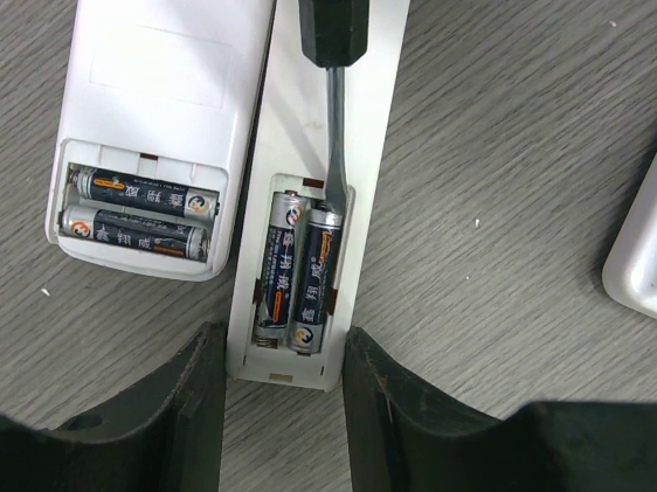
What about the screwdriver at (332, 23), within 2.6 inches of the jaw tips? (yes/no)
no
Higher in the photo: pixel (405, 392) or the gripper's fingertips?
the gripper's fingertips
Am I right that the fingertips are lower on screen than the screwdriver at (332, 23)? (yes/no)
yes
